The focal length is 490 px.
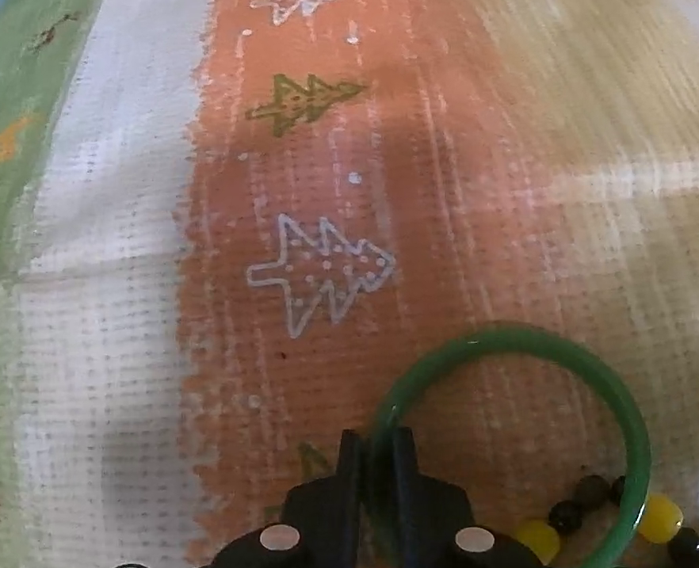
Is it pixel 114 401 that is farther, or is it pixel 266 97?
pixel 266 97

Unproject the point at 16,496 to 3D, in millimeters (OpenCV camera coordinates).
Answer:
(-108, 64, 117)

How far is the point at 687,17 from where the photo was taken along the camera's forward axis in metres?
0.164

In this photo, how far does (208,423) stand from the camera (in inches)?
4.82

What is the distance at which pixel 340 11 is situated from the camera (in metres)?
0.181

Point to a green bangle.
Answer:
(573,368)

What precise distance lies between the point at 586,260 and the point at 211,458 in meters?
0.118

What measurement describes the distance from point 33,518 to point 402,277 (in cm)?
13.6

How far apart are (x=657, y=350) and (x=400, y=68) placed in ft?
0.416

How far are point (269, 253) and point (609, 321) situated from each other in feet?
0.325

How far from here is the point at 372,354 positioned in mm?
128

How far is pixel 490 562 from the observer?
0.194 ft

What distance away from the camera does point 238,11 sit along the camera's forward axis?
0.188m

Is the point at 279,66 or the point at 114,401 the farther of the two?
the point at 279,66

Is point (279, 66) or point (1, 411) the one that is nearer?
point (1, 411)

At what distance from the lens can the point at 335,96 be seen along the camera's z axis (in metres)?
0.161

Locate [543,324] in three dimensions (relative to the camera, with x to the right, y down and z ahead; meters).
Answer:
(0.053, 0.010, 0.125)

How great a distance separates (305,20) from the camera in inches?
7.09
